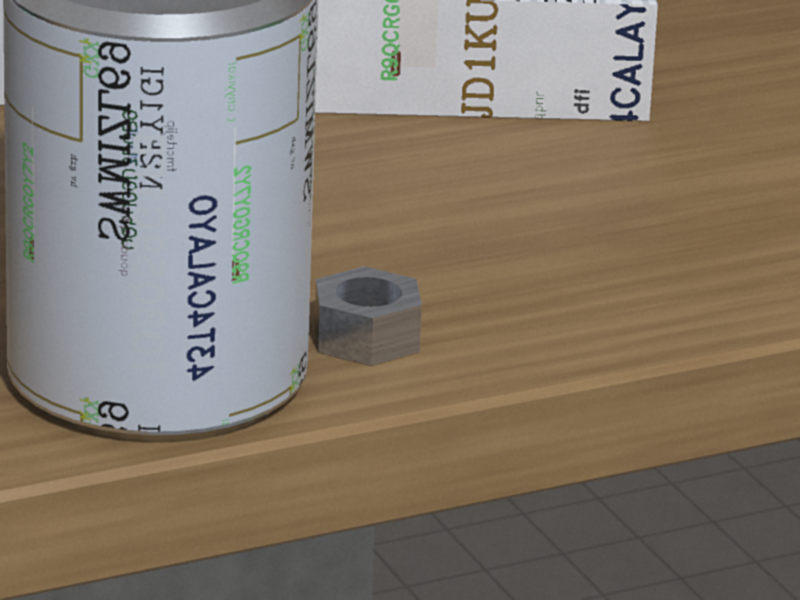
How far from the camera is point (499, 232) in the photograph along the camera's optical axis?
1.00 m

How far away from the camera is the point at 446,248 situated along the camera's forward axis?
99.3 cm

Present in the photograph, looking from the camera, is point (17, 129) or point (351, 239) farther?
point (351, 239)

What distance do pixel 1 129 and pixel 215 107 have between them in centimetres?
21.4

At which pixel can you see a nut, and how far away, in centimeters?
[367, 316], 92.4 centimeters

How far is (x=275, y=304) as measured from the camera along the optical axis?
88.5 cm

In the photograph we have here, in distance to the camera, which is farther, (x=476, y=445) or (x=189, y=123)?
(x=476, y=445)

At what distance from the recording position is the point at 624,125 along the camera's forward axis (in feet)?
3.51

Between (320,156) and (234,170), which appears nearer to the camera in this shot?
(234,170)

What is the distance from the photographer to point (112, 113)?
0.85 metres

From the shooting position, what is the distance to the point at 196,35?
841 mm

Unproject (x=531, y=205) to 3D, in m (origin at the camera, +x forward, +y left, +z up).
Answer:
(1.019, -0.036, 0.026)

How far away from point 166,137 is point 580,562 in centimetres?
164.9

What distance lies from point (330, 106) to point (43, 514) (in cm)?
23.2

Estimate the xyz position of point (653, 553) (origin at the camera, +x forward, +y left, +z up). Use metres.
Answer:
(2.492, -0.170, -0.170)

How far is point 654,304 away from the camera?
96.7cm

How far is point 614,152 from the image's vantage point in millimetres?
1054

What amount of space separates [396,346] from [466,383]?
0.84 inches
